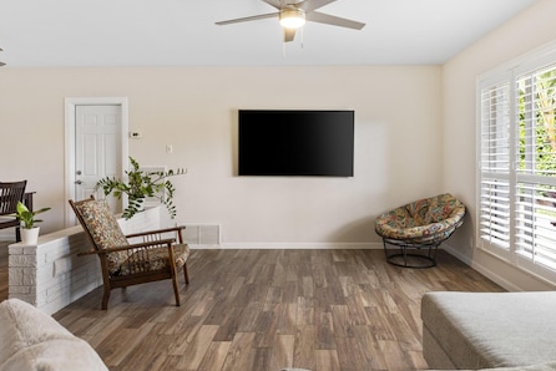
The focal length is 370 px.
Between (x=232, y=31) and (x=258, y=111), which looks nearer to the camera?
(x=232, y=31)

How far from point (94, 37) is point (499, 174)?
14.2 feet

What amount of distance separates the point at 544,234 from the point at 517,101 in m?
1.17

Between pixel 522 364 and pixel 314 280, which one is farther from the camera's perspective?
pixel 314 280

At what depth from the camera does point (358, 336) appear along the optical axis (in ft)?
8.39

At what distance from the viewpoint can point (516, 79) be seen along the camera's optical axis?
315 cm

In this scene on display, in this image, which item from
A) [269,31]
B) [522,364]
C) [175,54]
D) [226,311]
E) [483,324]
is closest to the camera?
[522,364]

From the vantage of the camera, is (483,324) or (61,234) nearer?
(483,324)

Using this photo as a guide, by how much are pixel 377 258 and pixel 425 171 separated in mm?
1371

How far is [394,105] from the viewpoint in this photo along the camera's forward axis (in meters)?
4.88

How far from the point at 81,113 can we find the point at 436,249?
5.10 metres

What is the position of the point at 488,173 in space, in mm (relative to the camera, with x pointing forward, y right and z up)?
(3742, 2165, 126)

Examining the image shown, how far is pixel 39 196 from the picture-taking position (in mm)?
5313

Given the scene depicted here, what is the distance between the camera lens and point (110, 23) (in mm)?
3463

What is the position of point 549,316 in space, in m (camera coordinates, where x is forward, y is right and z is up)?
(1.60, 1.17, -0.56)

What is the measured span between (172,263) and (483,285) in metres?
2.85

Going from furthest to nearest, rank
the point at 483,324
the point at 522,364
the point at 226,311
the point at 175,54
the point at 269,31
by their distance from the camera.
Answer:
the point at 175,54 > the point at 269,31 > the point at 226,311 > the point at 483,324 > the point at 522,364

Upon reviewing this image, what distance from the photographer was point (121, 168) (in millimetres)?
5238

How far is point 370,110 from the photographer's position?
4900 mm

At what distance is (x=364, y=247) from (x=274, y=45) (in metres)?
2.83

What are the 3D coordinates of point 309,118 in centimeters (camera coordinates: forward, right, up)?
(488, 43, 89)

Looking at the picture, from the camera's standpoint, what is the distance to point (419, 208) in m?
4.68

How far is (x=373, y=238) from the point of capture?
5.01 metres
